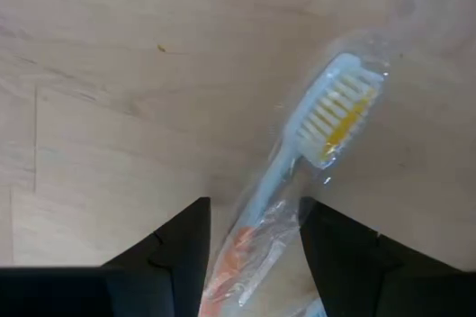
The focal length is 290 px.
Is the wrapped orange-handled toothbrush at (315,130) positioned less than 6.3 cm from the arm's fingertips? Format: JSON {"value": true}
